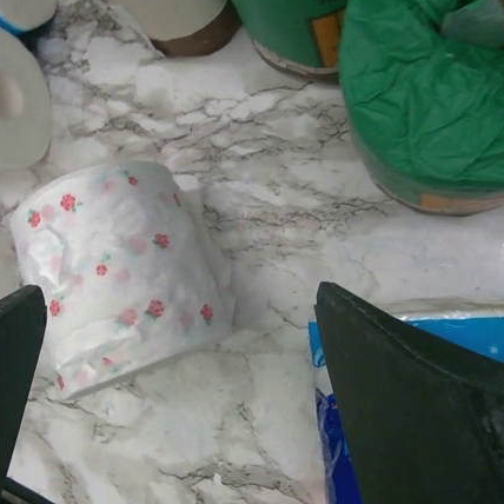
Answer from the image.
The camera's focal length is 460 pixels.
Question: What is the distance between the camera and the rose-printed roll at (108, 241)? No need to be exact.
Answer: Around 25 centimeters

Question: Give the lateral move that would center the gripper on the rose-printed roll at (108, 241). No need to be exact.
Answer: 4 centimeters left

